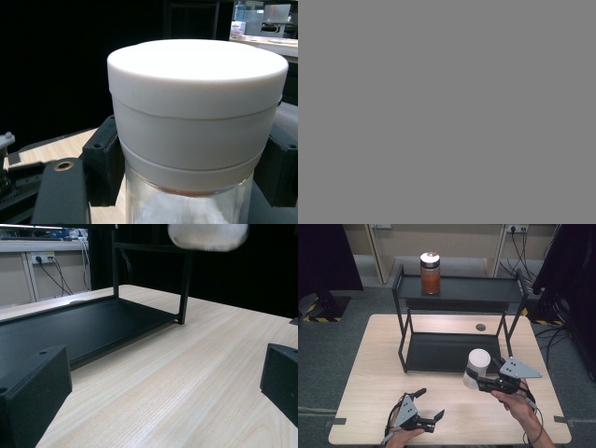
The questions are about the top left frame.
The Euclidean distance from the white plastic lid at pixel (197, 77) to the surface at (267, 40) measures one hundred ninety-two centimetres.
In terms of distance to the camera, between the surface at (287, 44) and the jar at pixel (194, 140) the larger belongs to the surface at (287, 44).
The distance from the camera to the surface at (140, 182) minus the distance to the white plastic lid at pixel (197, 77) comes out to two centimetres.
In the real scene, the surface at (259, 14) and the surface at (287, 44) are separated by three hundred fourteen centimetres, point to point.
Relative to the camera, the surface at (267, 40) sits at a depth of one hundred fifty-nine centimetres.
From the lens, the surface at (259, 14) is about three hundred eighty-five centimetres away.
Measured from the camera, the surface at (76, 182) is six centimetres away.
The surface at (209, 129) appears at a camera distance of five centimetres.
